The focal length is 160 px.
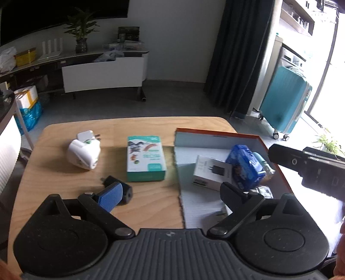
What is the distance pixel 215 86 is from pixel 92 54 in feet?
3.518

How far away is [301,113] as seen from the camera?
1.034 metres

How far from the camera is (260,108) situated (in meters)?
1.431

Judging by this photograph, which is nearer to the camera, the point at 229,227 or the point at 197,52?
the point at 229,227

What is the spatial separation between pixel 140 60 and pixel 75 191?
3.203 ft

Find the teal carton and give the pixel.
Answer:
[146, 159]

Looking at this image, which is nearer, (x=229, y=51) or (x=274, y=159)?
(x=274, y=159)

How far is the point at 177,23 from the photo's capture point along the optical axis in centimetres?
113.5

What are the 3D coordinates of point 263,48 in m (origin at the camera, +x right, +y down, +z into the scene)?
(0.688, -0.761, 0.901)

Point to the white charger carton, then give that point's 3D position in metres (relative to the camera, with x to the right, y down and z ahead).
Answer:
(207, 172), at (0.063, 0.043, 0.288)

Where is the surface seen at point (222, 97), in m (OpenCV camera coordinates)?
(0.439, -0.448, 1.313)

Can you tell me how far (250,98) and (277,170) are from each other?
41.88 inches

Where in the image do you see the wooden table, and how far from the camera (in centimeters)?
[64, 134], 35.1 centimeters

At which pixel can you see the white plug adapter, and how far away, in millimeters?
[85,154], 261 millimeters

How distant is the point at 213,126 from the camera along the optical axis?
0.470 meters

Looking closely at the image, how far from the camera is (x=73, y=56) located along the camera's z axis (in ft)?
2.852

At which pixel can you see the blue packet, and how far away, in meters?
(246, 166), 0.283 meters

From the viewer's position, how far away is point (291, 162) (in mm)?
113

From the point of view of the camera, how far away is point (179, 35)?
4.038 ft

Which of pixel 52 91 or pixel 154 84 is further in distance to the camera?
pixel 154 84

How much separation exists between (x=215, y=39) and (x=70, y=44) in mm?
1367

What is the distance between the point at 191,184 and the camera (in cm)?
29.3

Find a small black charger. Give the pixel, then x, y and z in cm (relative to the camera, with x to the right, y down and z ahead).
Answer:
[127, 193], at (-6.9, 6.8, 23.4)
